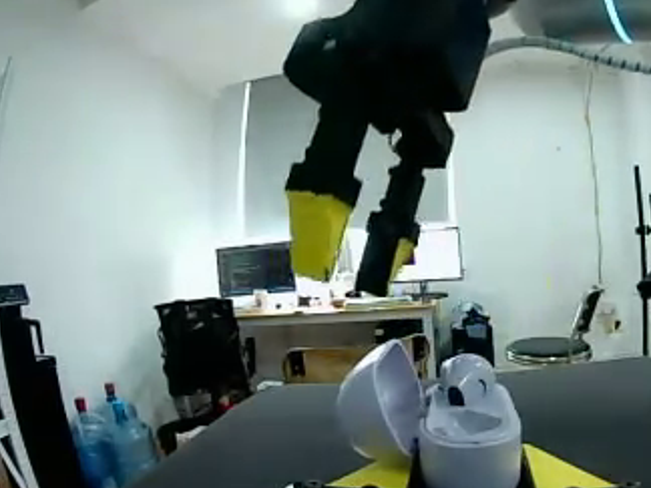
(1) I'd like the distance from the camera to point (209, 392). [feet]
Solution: 7.0
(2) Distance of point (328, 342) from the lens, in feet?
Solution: 9.2
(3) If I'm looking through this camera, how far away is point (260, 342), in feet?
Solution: 9.7
